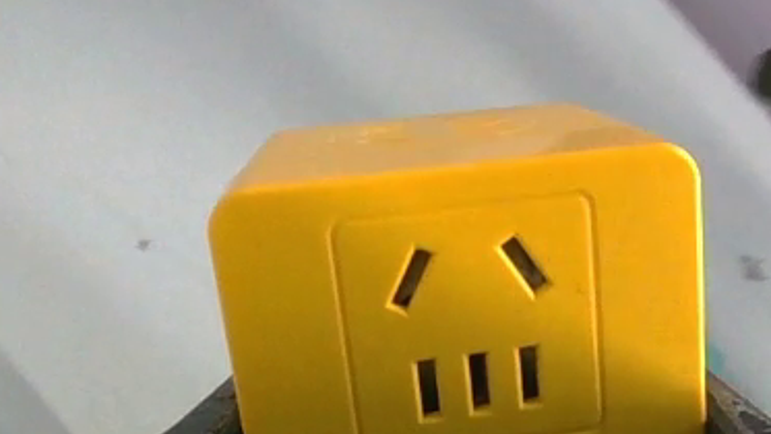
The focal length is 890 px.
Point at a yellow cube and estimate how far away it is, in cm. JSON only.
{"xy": [457, 253], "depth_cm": 10.7}
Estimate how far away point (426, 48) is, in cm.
53.8
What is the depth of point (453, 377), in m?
0.110
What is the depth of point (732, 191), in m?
0.626
